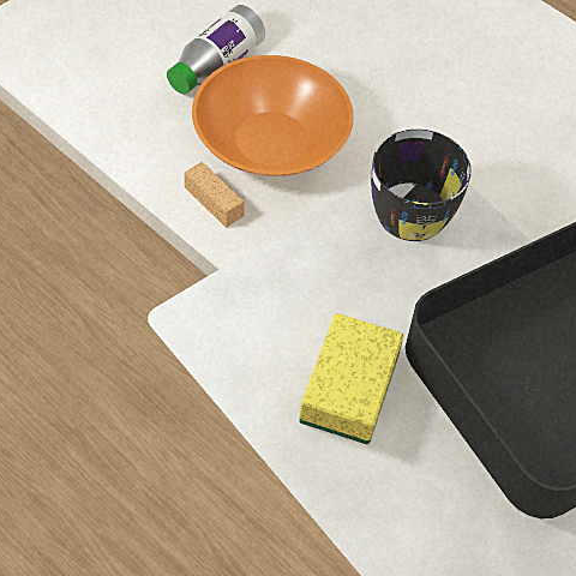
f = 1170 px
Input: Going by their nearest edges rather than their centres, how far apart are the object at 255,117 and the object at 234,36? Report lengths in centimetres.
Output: 1.3 centimetres.
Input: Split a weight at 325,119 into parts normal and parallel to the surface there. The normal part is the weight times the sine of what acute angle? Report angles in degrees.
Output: 50 deg.
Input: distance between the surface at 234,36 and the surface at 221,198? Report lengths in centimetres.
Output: 19.9 centimetres.
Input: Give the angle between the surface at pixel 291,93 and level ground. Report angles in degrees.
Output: 39 deg.
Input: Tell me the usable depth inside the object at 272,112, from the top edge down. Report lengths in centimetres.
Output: 3.7 centimetres.
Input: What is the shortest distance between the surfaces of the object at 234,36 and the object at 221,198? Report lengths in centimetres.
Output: 9.7 centimetres.
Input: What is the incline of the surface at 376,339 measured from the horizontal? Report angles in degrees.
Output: 0 deg.
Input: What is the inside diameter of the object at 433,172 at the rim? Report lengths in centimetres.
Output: 8.8 centimetres.
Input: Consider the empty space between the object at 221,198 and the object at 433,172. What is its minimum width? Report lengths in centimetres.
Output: 11.9 centimetres.
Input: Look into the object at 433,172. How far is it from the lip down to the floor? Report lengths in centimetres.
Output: 6.6 centimetres.
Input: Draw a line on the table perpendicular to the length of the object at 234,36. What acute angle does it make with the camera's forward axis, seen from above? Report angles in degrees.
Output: 52 deg.
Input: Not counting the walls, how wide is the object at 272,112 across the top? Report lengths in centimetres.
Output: 14.9 centimetres.
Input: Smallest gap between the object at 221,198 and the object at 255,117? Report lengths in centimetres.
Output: 1.3 centimetres.
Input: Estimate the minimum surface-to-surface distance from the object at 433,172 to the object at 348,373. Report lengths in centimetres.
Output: 11.3 centimetres.
